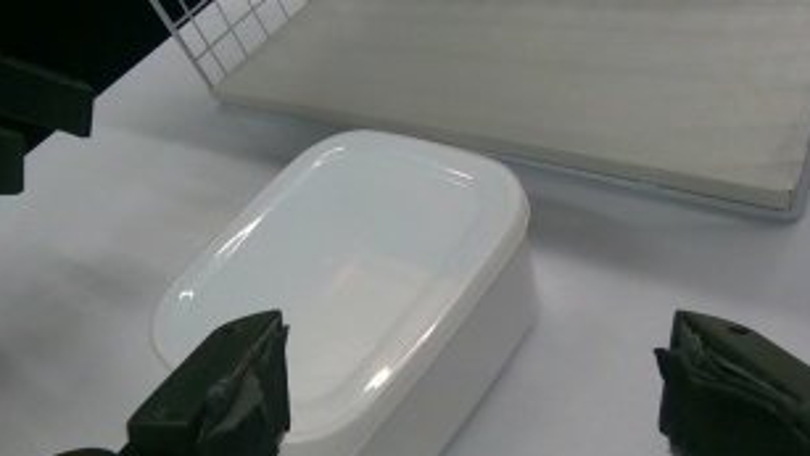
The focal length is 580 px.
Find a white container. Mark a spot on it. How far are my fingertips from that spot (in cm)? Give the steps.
Where the fingertips would meet: pixel (471, 349), depth ≈ 11.2 cm
White container: pixel (375, 243), depth ≈ 20.2 cm
Ahead = object depth - fingertip depth = 20.2 - 11.2 = 9.0 cm
Right of the fingertips ≈ -2.7 cm
Down from the fingertips ≈ -3.2 cm
Straight-line distance = √(ahead² + right² + down²) = √(9.0² + (-2.7)² + (-3.2)²) = 9.9 cm
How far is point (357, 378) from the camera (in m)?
0.168
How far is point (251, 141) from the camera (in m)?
0.398
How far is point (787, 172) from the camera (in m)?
0.225
